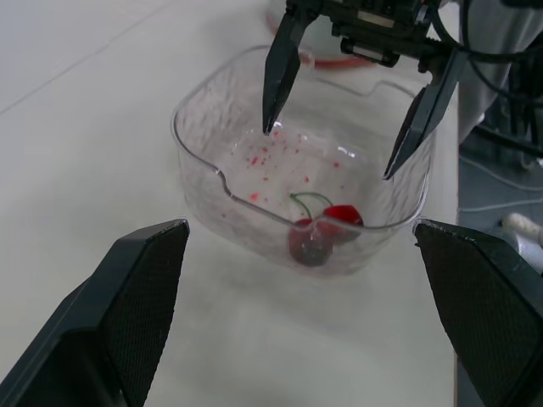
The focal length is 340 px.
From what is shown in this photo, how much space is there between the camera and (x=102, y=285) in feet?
0.206

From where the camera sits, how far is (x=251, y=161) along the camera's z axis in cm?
27.8

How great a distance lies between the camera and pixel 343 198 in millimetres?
266

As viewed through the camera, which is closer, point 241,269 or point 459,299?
point 459,299

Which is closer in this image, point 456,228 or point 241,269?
point 456,228

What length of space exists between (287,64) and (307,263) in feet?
0.409

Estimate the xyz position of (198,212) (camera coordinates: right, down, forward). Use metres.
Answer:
(-0.053, 0.004, 0.232)

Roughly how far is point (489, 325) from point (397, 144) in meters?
0.127

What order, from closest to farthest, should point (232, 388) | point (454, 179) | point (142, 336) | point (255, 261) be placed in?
1. point (142, 336)
2. point (232, 388)
3. point (255, 261)
4. point (454, 179)

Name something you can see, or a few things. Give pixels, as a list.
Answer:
- clear bowl [247,227]

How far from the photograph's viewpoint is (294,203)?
0.846 ft

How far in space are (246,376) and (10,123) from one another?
0.265 metres

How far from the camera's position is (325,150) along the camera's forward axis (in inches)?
11.72

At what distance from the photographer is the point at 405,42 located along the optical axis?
188 millimetres

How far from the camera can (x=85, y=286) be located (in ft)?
0.206

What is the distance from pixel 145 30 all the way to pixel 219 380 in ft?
1.250

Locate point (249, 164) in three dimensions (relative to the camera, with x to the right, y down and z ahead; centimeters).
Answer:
(-2.0, -3.5, 27.6)

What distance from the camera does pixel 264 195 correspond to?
10.16 inches
